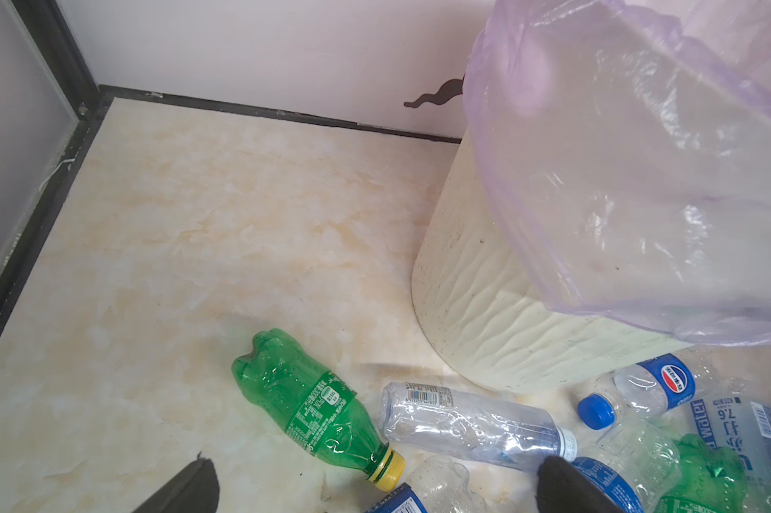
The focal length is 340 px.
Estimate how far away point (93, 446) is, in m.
0.280
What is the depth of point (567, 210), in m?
0.168
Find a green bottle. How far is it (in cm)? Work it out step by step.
Pixel: (305, 398)
Endpoints: (252, 352), (398, 481)
Apparent span = sqrt((398 - 252)**2 + (481 - 352)**2) = 195 px
True span ~ 15.7 cm
Depth = focal length * true span / apparent span = 340 * 15.7 / 195 = 27.4 cm
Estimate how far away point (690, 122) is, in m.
0.121
